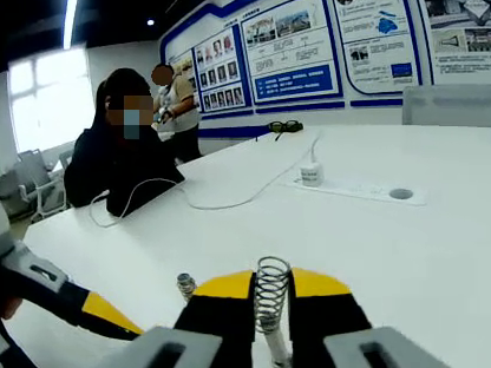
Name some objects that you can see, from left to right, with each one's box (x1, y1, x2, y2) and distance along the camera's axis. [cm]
small metal cylinder: [177, 272, 197, 301]; 17.3 cm
black eyeglasses: [268, 120, 303, 142]; 107.3 cm
white power strip: [283, 177, 426, 205]; 36.9 cm
white charger plug: [301, 136, 323, 188]; 45.0 cm

